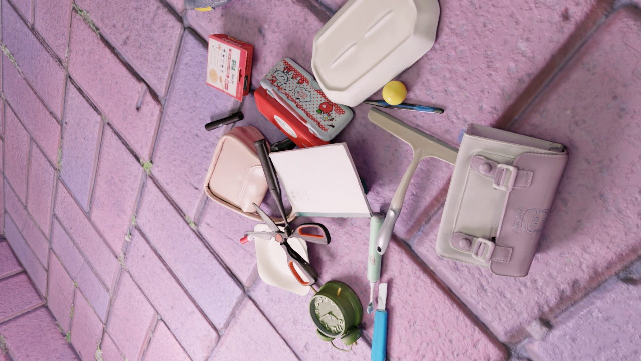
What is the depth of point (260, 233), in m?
1.121
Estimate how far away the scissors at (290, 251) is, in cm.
100.3
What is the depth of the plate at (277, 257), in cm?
106.9
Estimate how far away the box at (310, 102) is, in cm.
91.2
